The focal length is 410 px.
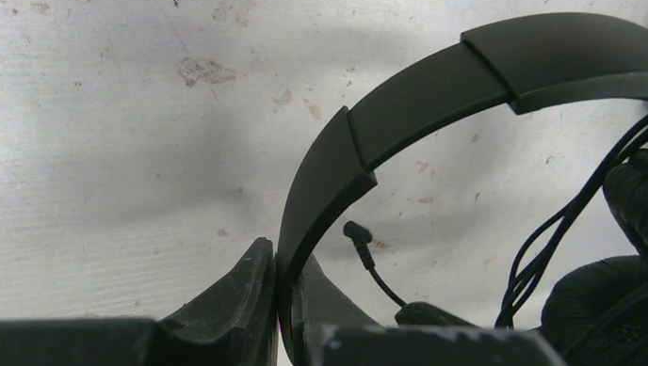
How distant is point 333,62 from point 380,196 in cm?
8.0

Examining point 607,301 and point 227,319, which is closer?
point 227,319

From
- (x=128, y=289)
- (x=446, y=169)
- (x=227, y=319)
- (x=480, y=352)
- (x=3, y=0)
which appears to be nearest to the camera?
(x=480, y=352)

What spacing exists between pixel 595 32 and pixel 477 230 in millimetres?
214

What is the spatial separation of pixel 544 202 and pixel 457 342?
1.019 feet

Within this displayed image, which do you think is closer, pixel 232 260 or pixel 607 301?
pixel 607 301

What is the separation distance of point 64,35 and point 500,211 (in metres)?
0.27

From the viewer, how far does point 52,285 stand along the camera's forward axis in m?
0.16

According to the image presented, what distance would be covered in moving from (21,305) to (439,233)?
0.23 meters

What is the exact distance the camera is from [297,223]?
9.7 centimetres

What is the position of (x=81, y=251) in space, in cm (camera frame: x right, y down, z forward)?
(-10.1, 2.9, 16.2)

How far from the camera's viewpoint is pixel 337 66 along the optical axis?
0.18 m

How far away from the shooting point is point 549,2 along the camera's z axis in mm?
224

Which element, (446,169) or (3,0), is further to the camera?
(446,169)

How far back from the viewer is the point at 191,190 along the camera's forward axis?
17.4 centimetres

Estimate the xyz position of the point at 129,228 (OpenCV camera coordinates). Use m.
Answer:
(-0.083, 0.019, 0.168)

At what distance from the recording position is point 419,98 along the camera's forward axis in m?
0.08

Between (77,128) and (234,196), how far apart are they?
6.9 cm

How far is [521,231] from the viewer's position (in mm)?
308

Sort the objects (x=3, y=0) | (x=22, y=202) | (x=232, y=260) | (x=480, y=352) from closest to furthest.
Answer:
(x=480, y=352)
(x=3, y=0)
(x=22, y=202)
(x=232, y=260)

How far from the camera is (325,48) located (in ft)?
0.58

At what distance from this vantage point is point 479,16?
0.677 ft

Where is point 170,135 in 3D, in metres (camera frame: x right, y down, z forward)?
(-0.062, -0.019, 0.160)
